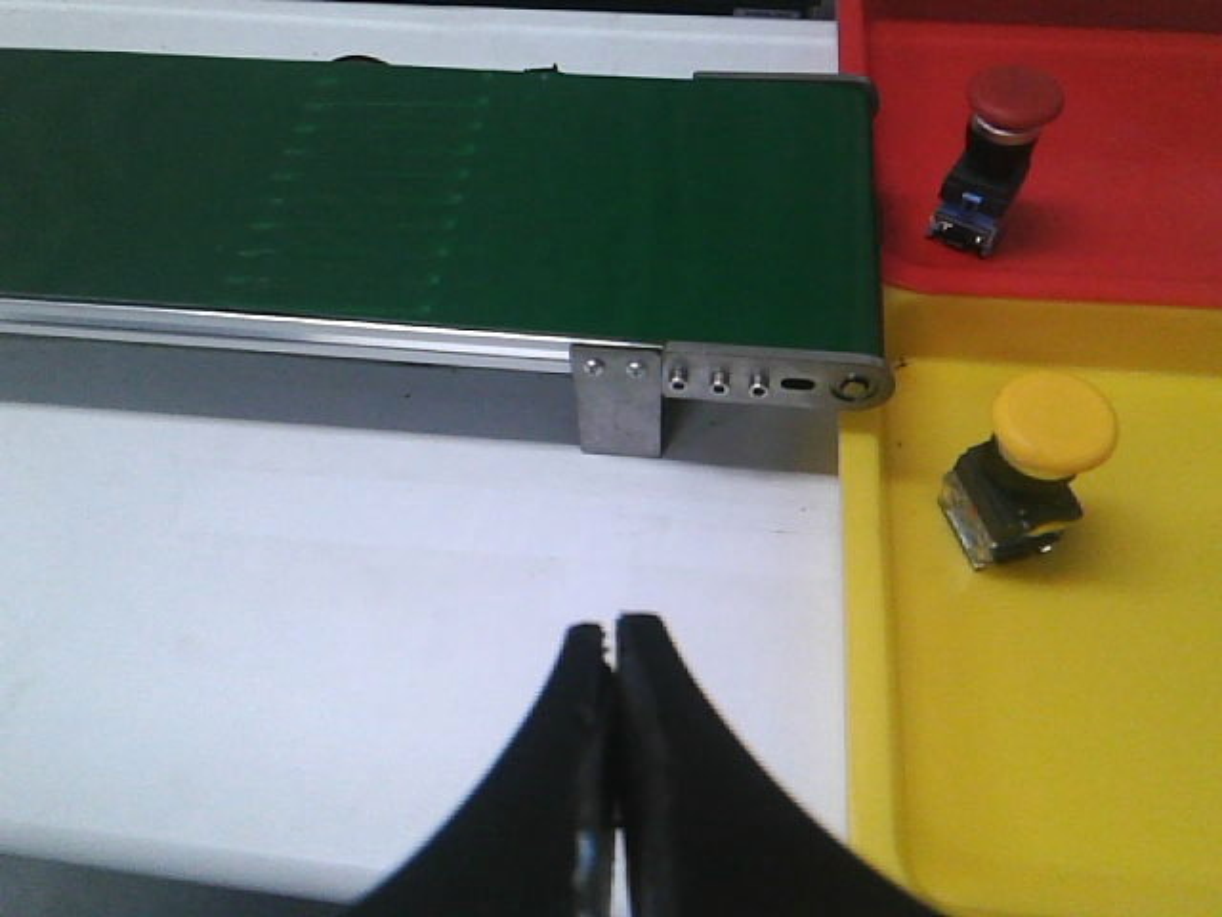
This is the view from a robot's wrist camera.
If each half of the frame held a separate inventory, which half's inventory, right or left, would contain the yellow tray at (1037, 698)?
Right.

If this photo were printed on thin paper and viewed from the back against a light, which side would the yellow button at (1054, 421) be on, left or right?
Left.

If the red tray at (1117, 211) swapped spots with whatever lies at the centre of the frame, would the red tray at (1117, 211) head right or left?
Left.

